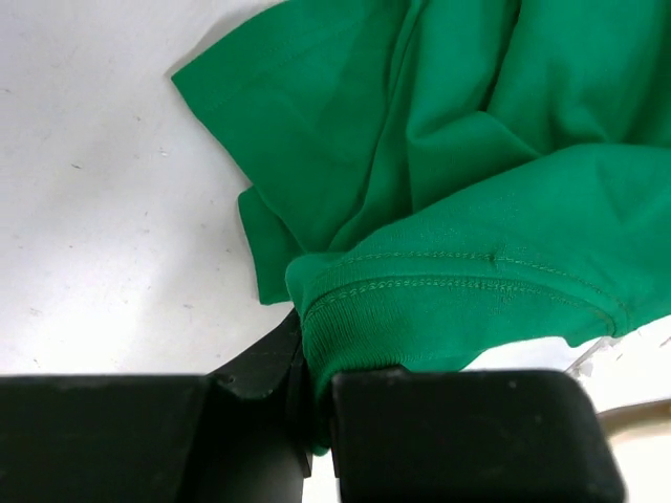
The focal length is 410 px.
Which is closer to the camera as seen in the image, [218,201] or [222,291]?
[218,201]

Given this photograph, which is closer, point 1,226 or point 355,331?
point 355,331

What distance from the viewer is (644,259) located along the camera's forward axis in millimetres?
156

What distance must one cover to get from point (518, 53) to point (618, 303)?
115 millimetres

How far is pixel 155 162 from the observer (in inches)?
8.12

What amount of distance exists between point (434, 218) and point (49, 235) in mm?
194

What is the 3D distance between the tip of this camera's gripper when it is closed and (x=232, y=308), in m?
0.116

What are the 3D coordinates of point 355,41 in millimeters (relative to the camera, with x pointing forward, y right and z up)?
(192, 8, 102)

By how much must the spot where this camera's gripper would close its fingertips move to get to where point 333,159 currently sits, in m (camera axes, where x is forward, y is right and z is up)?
(0.058, 0.004, 0.066)

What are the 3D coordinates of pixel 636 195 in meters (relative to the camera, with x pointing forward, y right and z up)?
(0.158, 0.117, 0.024)

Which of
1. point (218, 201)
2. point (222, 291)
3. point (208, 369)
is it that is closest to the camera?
point (218, 201)

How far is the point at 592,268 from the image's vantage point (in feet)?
0.482

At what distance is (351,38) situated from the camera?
7.52 inches

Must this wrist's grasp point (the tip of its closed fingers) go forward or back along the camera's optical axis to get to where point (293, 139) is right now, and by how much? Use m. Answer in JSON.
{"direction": "forward", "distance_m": 0.056}

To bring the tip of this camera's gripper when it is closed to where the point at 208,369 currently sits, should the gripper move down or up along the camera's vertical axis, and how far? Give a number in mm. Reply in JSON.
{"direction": "down", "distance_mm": 56}

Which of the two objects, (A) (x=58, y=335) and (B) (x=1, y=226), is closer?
(B) (x=1, y=226)

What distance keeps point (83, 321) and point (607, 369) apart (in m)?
0.395

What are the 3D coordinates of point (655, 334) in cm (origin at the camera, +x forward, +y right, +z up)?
(33.9, 26.5, -6.5)

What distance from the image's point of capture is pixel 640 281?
0.154 metres

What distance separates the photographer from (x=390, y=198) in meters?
0.201

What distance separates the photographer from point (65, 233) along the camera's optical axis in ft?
0.691

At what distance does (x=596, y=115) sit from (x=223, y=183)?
0.183 m

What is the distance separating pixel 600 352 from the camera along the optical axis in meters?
0.334

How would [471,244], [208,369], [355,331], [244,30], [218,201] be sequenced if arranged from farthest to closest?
[208,369] > [218,201] > [244,30] > [471,244] > [355,331]

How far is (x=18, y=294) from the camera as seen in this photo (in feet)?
0.718

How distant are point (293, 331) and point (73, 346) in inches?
7.83

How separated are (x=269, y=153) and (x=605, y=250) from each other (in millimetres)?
153
